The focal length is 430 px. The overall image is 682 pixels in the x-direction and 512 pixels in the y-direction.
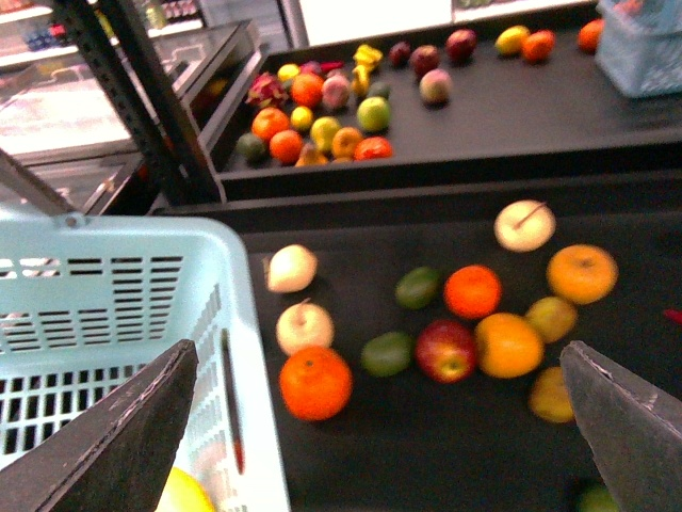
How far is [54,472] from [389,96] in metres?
1.186

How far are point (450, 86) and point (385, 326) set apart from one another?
2.378 ft

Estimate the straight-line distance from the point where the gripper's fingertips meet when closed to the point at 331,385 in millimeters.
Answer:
454

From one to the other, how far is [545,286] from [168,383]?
67.9 cm

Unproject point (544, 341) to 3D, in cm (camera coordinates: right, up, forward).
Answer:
(27.9, -11.1, 58.1)

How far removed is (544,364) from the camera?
0.574 meters

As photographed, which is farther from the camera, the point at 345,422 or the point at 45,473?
the point at 345,422

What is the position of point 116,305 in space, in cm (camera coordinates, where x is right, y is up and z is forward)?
(-19.4, -3.8, 36.5)

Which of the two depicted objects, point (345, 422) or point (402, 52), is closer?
point (345, 422)

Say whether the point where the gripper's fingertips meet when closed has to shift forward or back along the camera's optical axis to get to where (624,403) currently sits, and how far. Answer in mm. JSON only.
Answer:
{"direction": "back", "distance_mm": 21}

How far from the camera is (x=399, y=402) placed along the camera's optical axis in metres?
0.574

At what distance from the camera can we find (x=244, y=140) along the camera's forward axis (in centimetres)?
104.8

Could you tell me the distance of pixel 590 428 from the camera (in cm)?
8.9

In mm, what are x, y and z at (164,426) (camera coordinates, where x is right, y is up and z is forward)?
(-35, -33, 84)

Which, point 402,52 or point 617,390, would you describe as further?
point 402,52

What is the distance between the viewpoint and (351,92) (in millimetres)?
1175

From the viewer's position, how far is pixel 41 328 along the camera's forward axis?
365mm

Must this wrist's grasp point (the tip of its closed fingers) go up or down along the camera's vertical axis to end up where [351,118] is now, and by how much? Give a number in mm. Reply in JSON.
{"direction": "up", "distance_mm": 392}

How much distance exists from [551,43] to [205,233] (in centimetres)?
115.8

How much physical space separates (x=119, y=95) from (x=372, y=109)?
547 millimetres

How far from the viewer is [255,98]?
1210 millimetres

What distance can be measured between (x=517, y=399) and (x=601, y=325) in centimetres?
17.1

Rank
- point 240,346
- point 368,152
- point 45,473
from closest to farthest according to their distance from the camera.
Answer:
point 45,473 → point 240,346 → point 368,152

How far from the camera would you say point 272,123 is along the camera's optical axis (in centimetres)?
106.5

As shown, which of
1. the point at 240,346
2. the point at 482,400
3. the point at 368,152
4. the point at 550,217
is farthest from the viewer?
the point at 368,152

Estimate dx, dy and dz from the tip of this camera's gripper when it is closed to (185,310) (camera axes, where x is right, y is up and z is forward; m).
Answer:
(-0.149, -0.023, 0.285)

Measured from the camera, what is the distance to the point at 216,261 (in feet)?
1.035
